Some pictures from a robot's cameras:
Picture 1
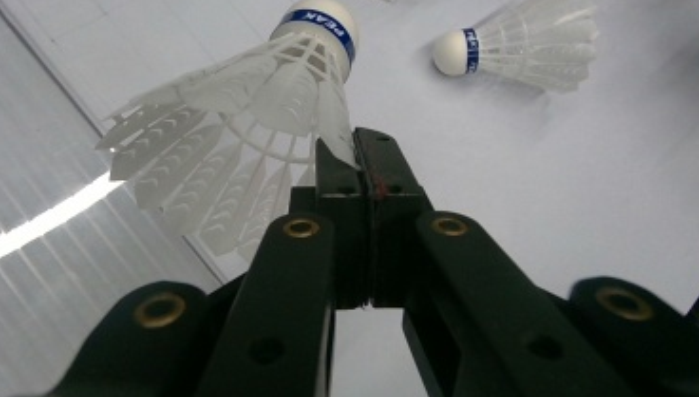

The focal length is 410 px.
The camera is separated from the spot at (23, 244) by 0.180m.
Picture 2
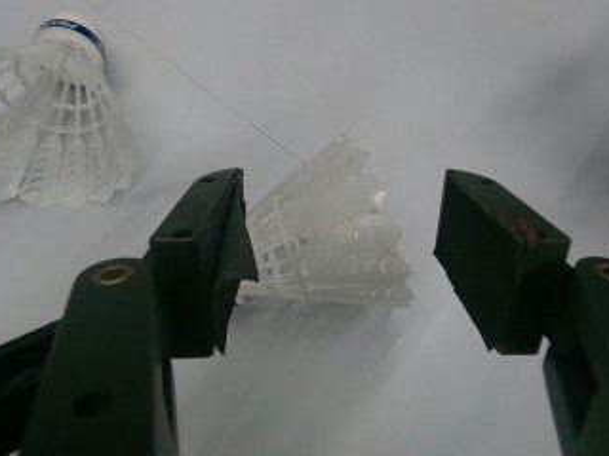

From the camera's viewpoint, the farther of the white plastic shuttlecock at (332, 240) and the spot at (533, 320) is the white plastic shuttlecock at (332, 240).
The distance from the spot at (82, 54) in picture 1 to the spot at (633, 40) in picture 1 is 0.352m.
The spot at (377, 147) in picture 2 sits 0.192m from the camera.
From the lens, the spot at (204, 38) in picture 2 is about 0.205m away.
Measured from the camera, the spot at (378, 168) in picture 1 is 0.099m away.
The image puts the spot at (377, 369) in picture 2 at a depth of 0.154m.
